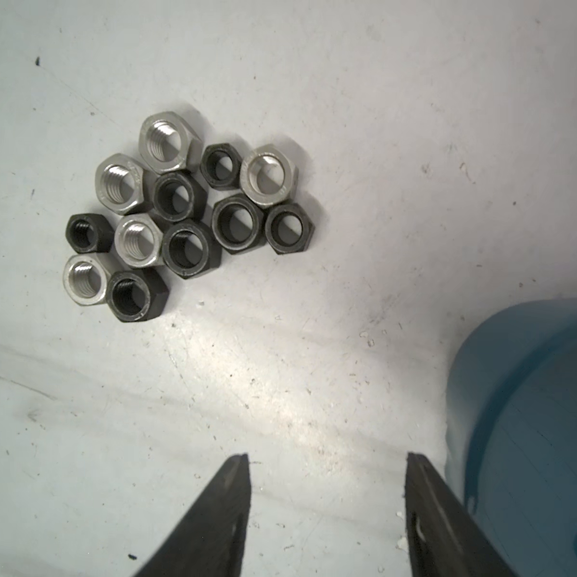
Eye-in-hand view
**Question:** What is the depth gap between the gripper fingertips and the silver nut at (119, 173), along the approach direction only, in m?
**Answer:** 0.097 m

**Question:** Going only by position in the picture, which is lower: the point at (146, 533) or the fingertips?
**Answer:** the point at (146, 533)

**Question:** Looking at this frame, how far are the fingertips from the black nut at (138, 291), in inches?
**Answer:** 5.0 in

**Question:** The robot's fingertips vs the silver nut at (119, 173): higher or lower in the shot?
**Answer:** lower

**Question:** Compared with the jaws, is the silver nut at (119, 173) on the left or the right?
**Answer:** left

